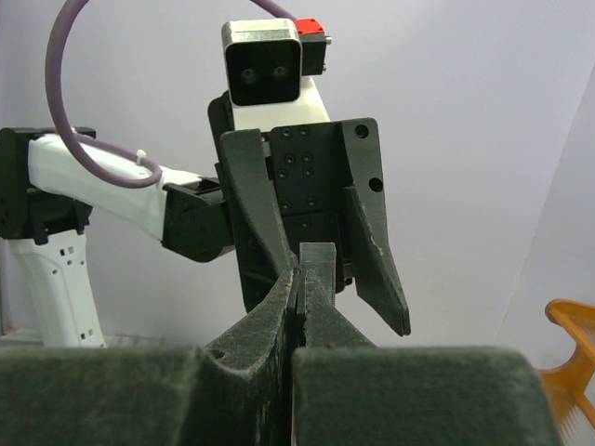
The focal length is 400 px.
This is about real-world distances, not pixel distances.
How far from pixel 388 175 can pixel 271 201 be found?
0.603 meters

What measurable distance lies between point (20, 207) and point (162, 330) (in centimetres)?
48.6

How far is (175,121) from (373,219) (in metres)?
0.599

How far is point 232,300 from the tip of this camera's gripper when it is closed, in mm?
699

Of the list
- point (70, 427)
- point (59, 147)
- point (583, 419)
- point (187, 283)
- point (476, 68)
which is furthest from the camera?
point (187, 283)

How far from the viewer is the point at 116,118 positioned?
0.706 meters

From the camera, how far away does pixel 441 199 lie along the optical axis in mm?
795

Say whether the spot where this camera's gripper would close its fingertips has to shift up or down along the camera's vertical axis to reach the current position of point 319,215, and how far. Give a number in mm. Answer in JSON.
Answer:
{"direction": "up", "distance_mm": 24}

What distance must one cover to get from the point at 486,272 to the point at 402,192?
0.908 feet

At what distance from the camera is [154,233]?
0.382 meters

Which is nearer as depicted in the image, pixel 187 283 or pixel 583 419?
pixel 583 419

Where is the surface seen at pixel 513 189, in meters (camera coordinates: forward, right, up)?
(0.801, 0.442, 0.069)

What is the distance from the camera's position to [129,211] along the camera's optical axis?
1.261 ft

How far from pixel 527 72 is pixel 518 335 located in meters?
0.543

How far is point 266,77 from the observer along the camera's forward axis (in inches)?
8.96

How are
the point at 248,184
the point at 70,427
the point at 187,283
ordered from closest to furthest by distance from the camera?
1. the point at 70,427
2. the point at 248,184
3. the point at 187,283

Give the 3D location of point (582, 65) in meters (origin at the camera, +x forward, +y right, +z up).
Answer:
(0.729, 0.538, 0.298)

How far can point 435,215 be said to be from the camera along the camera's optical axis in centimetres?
80.5

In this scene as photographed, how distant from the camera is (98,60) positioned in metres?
0.677

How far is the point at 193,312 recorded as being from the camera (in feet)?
2.712

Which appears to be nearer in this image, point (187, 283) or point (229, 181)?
point (229, 181)

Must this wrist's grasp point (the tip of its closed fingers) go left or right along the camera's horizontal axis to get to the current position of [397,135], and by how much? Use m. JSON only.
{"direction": "right", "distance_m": 0.185}

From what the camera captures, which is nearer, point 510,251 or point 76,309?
point 76,309

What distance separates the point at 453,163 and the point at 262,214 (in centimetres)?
66.6

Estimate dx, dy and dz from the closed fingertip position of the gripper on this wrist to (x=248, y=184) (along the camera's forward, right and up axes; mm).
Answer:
(59, -27, 39)

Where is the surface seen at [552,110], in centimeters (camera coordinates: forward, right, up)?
(75.3, 49.4, 21.9)

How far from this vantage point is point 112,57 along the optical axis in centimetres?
67.7
